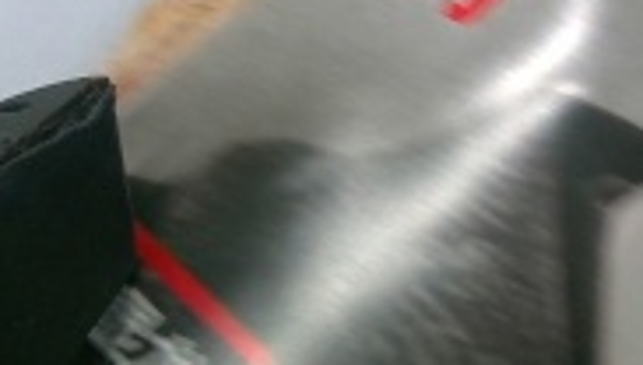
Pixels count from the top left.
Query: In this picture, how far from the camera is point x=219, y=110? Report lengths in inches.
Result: 4.6 inches
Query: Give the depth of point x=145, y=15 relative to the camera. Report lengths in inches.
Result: 4.9 inches
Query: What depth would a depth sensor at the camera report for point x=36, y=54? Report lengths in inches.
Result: 6.1 inches
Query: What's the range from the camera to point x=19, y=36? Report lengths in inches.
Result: 6.1 inches
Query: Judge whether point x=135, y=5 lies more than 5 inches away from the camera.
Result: yes
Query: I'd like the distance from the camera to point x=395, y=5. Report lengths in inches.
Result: 4.7 inches
